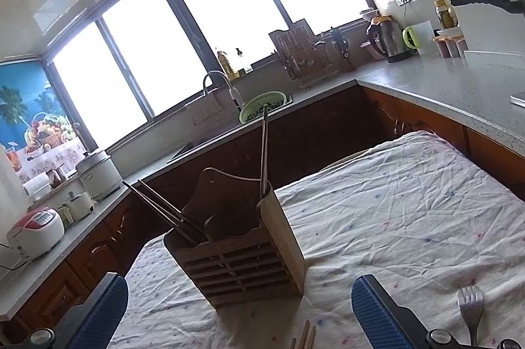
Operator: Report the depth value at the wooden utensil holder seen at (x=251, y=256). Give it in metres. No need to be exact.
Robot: About 0.35 metres
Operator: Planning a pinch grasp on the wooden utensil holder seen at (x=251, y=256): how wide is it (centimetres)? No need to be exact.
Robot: About 16 centimetres
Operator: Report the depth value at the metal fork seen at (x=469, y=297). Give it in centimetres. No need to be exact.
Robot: About 21 centimetres
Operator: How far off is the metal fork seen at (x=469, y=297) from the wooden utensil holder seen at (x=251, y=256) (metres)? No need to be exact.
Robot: About 0.26 metres
